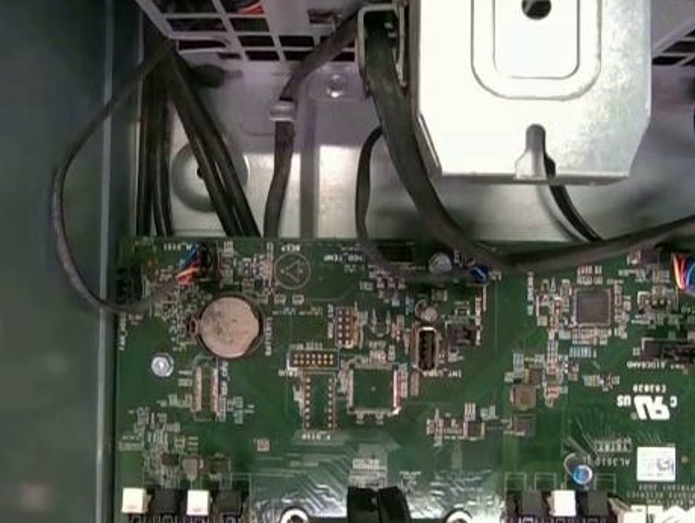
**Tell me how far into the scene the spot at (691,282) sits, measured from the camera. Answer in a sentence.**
From where the picture was taken, the spot at (691,282) is about 7.4 inches away.

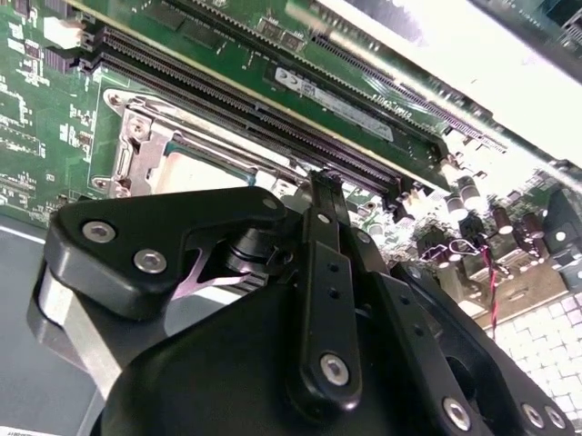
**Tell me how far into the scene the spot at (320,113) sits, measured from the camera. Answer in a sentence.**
From where the picture was taken, the spot at (320,113) is about 4.6 inches away.

